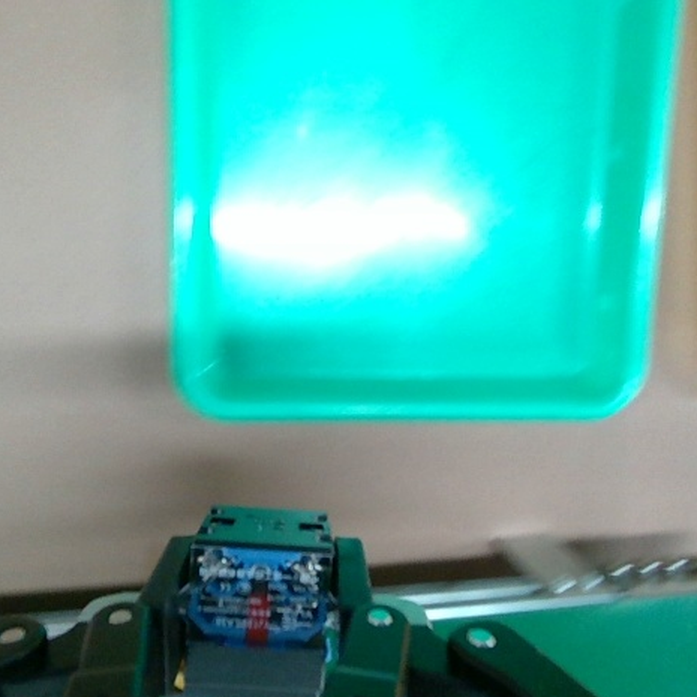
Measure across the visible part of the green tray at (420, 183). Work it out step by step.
Actual size: about 25.1 cm
Edge pixels: (174, 209), (661, 209)
Size in pixels = 661 - 174 = 487 px
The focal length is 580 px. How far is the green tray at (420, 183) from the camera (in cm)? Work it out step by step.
Distance = focal length * actual size / size in pixels = 580 * 25.1 / 487 = 29.9 cm
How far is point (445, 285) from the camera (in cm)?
32.2
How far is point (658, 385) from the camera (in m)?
0.339
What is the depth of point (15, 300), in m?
0.308
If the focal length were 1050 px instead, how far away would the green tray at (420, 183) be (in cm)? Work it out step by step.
Distance = focal length * actual size / size in pixels = 1050 * 25.1 / 487 = 54.1 cm
